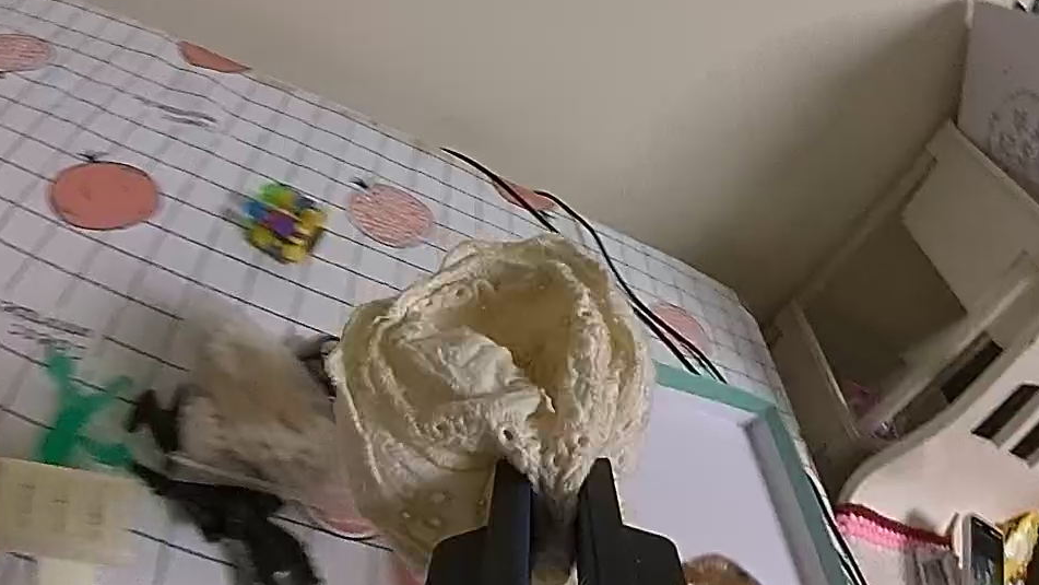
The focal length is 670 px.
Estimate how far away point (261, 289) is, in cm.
34.5
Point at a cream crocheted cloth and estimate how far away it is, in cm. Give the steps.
Location: (519, 351)
Edge pixels: (335, 380), (630, 465)
Size in pixels = √((630 − 335)² + (465 − 380)²) = 307 px
Actual size ≈ 6.2 cm
Depth = focal length × actual size ÷ size in pixels = 670 × 6.2 ÷ 307 = 13.5 cm
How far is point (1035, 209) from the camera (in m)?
0.463
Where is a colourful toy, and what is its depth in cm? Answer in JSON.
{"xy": [282, 223], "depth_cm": 34.8}
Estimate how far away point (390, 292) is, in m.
0.399
